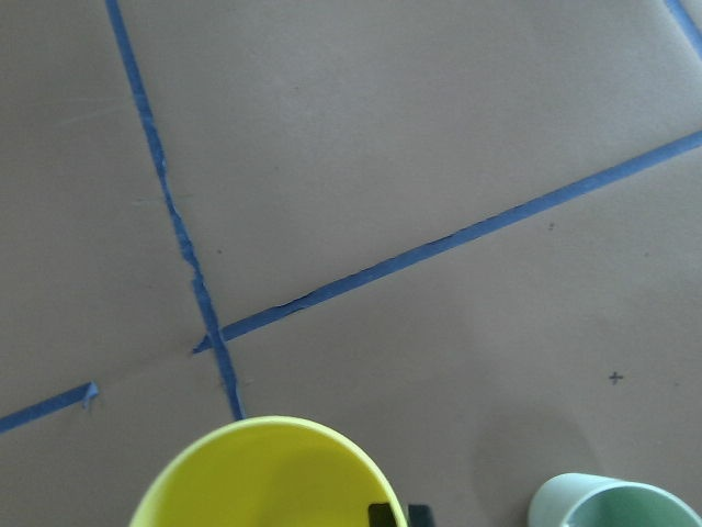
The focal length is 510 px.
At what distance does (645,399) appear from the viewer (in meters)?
0.321

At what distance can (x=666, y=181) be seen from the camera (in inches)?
13.73

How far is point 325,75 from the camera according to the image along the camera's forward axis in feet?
1.268

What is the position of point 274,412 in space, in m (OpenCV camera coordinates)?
(-0.052, 0.100, 0.337)

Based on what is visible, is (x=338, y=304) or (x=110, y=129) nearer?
(x=338, y=304)

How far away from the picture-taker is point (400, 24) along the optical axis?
1.281ft

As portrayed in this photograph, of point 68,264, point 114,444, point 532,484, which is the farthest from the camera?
point 68,264

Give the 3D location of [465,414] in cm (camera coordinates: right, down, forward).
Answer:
(7.3, 9.9, 32.8)

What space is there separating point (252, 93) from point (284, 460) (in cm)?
28.9

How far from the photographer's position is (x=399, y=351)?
339 mm

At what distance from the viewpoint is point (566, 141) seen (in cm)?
36.0

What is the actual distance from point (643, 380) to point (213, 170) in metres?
0.327

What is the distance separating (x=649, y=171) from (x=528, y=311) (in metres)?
0.131

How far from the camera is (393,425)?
33.0cm

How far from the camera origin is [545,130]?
0.363 m

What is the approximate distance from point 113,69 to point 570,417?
0.422m

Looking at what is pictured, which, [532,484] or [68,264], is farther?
[68,264]

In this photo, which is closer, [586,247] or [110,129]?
[586,247]

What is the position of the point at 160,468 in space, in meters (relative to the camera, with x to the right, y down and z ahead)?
(-0.127, 0.137, 0.336)

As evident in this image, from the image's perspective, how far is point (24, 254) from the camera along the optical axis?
37.6 cm

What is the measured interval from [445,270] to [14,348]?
311 millimetres

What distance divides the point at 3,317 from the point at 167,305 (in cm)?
12.3

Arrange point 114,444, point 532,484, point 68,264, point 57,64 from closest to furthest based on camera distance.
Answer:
point 532,484 → point 114,444 → point 68,264 → point 57,64
